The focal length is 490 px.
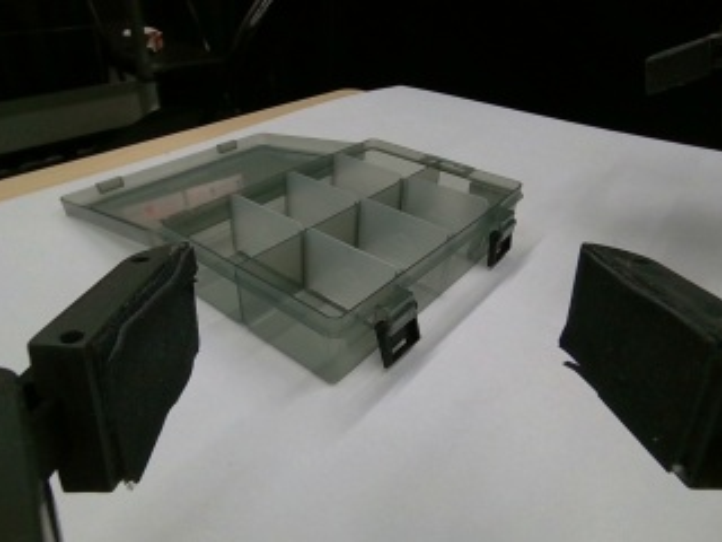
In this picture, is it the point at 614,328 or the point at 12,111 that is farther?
the point at 12,111

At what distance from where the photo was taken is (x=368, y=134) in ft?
1.747

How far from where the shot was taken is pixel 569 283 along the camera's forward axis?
1.013 ft

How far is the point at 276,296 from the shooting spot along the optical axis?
8.56 inches

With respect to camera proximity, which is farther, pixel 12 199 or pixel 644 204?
pixel 644 204

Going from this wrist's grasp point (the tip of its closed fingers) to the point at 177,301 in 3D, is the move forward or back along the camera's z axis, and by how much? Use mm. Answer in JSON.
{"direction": "back", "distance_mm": 20}

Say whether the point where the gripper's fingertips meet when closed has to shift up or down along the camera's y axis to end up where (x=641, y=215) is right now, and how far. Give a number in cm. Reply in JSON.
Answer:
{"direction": "up", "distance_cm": 4.7}

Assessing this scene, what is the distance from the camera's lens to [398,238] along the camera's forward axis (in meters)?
0.291

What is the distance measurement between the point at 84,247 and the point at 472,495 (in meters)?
0.276

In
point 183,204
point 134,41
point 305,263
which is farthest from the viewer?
point 134,41

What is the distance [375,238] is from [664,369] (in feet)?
0.757

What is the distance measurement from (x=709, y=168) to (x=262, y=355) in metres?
0.503

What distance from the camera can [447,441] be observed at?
204mm

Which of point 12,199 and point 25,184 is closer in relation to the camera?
point 12,199

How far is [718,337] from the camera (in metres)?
0.068

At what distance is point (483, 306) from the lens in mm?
283

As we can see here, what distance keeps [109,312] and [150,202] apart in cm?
31.9

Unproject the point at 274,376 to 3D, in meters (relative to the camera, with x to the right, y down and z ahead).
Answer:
(-0.041, 0.049, 0.229)

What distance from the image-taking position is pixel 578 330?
0.099 meters

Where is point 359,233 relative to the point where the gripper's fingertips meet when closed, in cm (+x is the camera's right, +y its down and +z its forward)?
(-0.9, -2.5, 19.6)

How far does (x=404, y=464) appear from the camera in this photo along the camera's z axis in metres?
0.194

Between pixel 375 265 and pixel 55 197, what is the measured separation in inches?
11.04

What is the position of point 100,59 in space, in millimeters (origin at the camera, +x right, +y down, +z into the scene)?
(-1020, -826, 1885)

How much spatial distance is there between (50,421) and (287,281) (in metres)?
0.205

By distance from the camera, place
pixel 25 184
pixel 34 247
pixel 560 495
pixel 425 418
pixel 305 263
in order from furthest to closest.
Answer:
1. pixel 25 184
2. pixel 34 247
3. pixel 305 263
4. pixel 425 418
5. pixel 560 495

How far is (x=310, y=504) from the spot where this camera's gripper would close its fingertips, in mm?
109

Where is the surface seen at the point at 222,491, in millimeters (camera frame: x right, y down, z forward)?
(-51, 81, 179)
